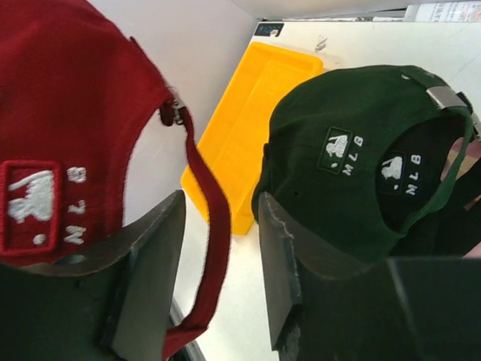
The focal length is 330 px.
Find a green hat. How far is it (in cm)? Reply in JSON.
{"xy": [363, 138], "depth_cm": 22.2}
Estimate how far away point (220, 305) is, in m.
0.659
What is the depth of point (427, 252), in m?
0.215
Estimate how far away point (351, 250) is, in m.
0.225
